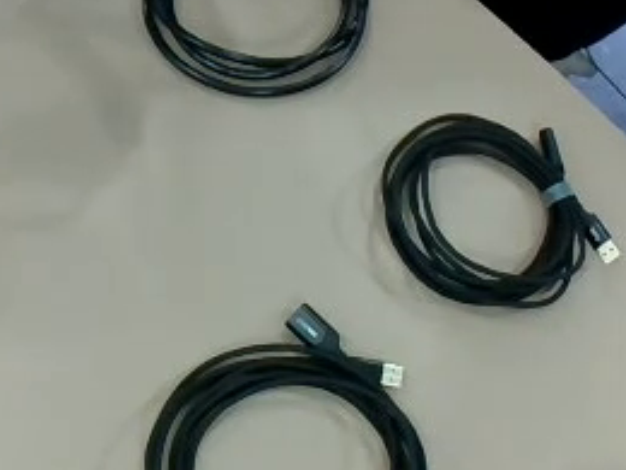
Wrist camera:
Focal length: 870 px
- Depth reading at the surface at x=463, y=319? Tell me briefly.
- Close to 0.534 metres.
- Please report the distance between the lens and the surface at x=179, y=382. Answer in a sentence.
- It's roughly 0.488 metres from the lens.
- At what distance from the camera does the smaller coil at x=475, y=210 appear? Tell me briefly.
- Approximately 0.563 metres.
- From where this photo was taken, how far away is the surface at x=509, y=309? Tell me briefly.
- Roughly 0.542 metres.
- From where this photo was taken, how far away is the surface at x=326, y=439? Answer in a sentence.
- It's about 0.491 metres away.
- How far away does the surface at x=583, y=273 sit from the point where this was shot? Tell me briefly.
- Maybe 0.562 metres.
